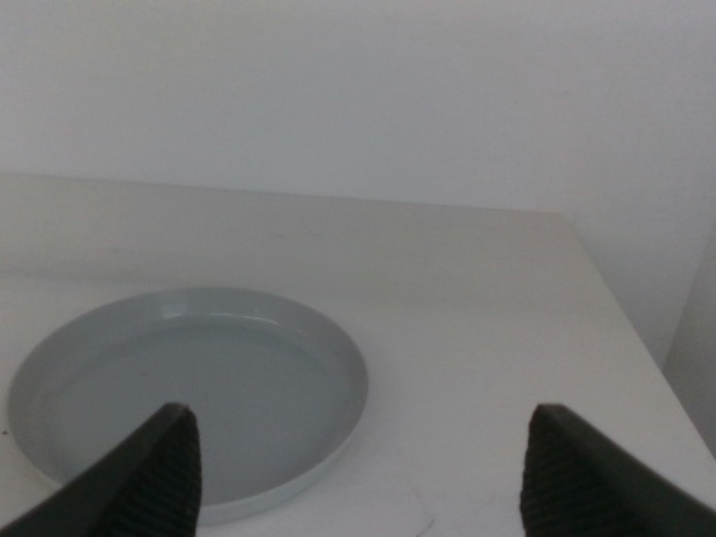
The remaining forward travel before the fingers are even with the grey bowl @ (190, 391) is 0.24 m.
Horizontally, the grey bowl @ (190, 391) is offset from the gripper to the left.
